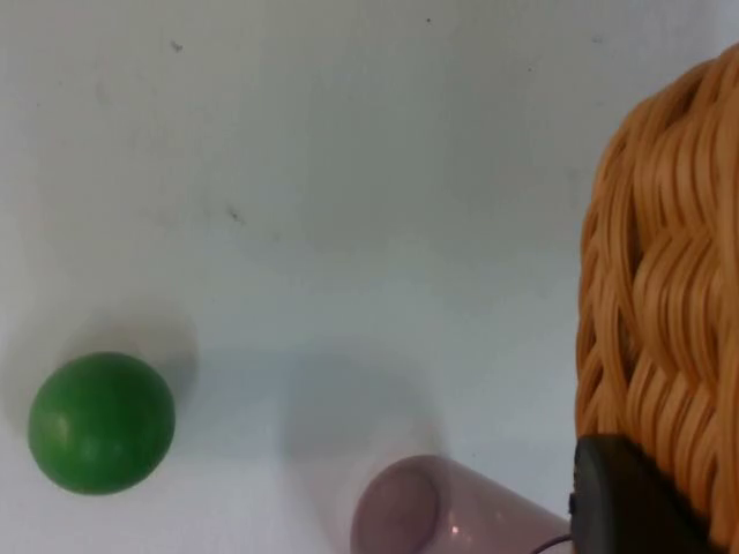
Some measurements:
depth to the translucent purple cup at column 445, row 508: 279 millimeters
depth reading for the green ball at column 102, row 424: 207 millimeters
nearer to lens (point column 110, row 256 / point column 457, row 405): point column 110, row 256
